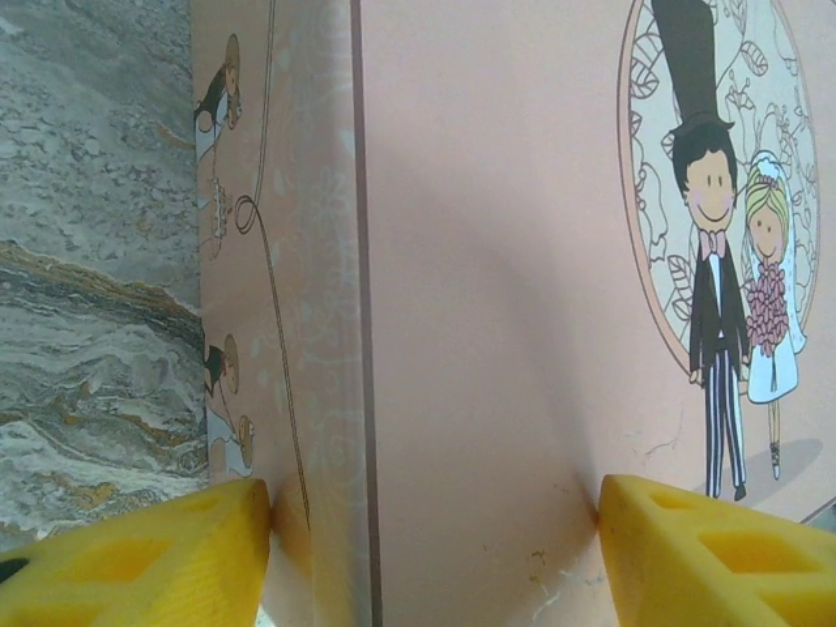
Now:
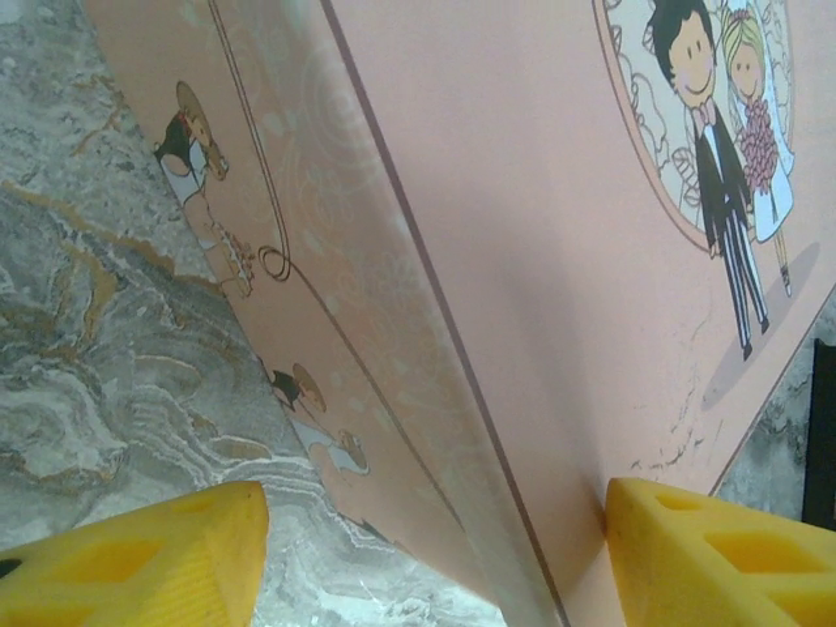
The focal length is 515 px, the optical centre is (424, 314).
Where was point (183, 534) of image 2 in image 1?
on the gripper
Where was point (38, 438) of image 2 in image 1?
hidden
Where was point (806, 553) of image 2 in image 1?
on the gripper
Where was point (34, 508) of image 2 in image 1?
hidden
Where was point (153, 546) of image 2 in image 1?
on the gripper
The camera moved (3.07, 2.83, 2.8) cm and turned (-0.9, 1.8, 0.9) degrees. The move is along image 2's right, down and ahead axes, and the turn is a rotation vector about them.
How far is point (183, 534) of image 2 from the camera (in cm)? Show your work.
Same point in image 1: it moves with the camera, so can't triangulate
Estimated depth ≈ 7.0 cm
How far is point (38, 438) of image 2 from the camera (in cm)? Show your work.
Same point in image 1: hidden, so can't triangulate
Estimated depth ≈ 11.0 cm
